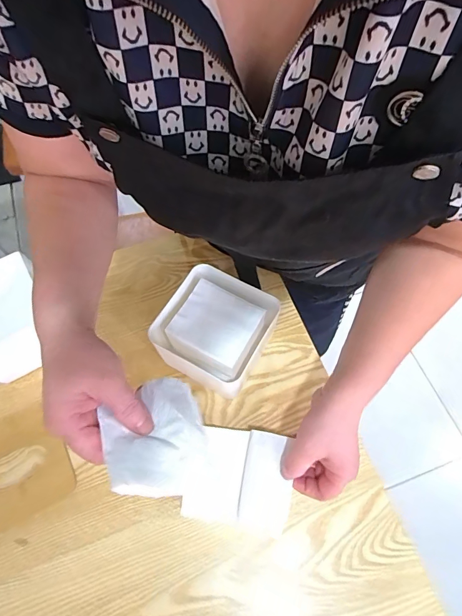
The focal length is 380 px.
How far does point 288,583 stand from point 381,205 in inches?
16.07

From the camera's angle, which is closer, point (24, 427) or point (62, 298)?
point (62, 298)

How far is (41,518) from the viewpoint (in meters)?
0.440

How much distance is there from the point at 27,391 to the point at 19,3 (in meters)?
0.450

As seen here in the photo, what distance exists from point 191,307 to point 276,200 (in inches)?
10.47

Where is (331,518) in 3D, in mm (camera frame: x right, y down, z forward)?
(117, 246, 444)

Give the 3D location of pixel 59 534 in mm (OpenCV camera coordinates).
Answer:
(-197, 260, 435)

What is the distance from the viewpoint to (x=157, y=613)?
0.402 metres

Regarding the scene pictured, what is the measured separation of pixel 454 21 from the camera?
156mm

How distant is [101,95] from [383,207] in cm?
18.7

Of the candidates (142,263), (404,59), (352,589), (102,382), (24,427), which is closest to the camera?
(404,59)

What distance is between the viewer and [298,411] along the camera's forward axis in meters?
0.495

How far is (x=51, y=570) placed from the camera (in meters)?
0.421

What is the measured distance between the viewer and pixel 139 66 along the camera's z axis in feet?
0.694

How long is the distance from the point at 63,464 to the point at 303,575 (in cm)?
30.9

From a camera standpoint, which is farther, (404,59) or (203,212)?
(203,212)

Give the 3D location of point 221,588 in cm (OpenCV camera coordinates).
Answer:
(-1.1, 30.5, 41.1)

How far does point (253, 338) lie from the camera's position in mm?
463

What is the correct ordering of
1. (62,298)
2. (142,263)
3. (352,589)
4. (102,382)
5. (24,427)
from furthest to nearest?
(142,263) → (24,427) → (352,589) → (62,298) → (102,382)

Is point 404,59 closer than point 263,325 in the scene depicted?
Yes

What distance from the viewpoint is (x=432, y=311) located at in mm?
357

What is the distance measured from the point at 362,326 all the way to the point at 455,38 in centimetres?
26.6

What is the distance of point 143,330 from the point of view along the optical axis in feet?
1.800
